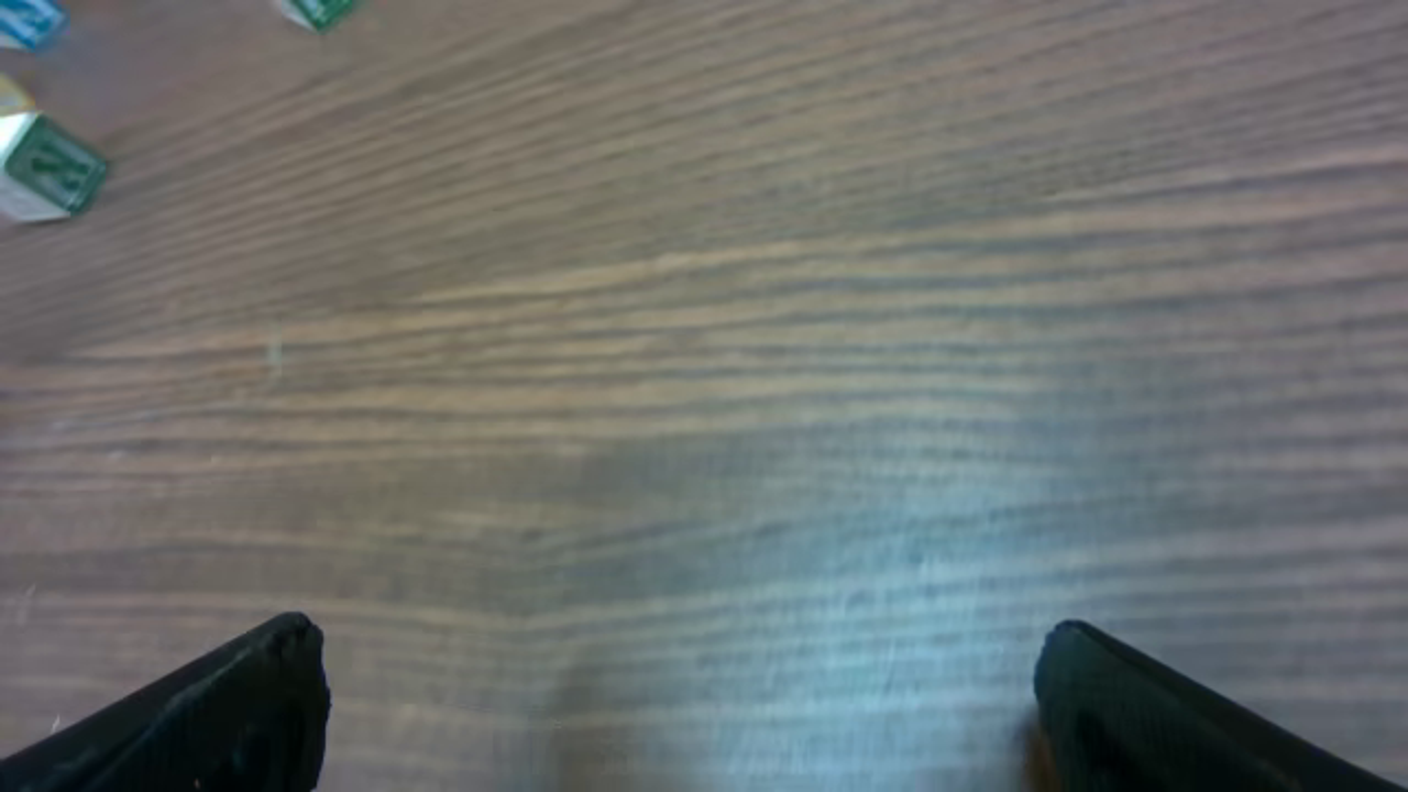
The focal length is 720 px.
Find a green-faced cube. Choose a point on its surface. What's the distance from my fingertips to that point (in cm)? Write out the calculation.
Where the fingertips would meet: pixel (696, 655), depth ≈ 9.5 cm
Green-faced cube: pixel (51, 166), depth ≈ 27.6 cm
Ahead = object depth - fingertip depth = 27.6 - 9.5 = 18.1 cm
Right of the fingertips ≈ -25.2 cm
Down from the fingertips ≈ -12.3 cm
Distance = √(ahead² + right² + down²) = √(18.1² + (-25.2)² + (-12.3)²) = 33.4 cm
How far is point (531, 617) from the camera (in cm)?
15.2
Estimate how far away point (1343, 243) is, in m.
0.138
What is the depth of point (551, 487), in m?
0.165
